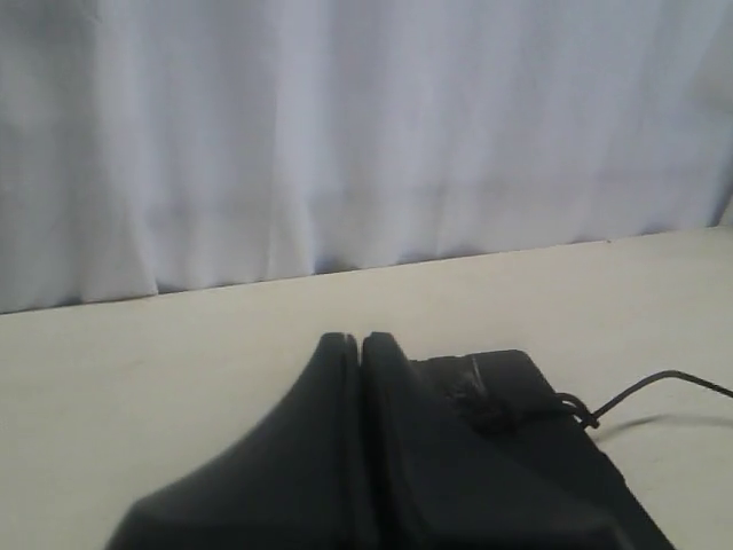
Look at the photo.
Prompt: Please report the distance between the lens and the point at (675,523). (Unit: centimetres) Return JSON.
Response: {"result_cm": 45.4}

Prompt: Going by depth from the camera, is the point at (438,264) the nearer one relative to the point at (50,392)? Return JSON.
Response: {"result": false}

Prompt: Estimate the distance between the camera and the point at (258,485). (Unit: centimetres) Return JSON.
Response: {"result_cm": 6.2}

